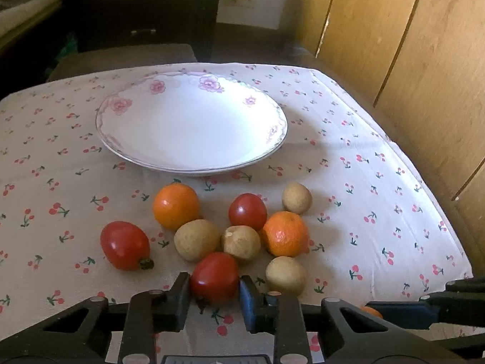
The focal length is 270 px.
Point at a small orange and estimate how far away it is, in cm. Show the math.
Position in the image: (176, 203)
Opposite edges: (154, 217), (196, 194)
Size in pixels = √((196 - 154)² + (217 - 194)²) = 48 px
True size ≈ 3.3 cm
Distance from the camera = focal length × true size / size in pixels = 270 × 3.3 / 48 = 18.6 cm
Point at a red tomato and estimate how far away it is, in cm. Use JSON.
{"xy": [124, 243], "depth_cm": 15.9}
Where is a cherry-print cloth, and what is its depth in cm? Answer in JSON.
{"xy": [23, 206], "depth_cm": 19.0}
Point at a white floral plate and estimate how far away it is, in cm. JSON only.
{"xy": [178, 122], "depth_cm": 27.3}
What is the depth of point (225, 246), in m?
0.177
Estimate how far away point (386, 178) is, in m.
0.269
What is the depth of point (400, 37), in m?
0.534
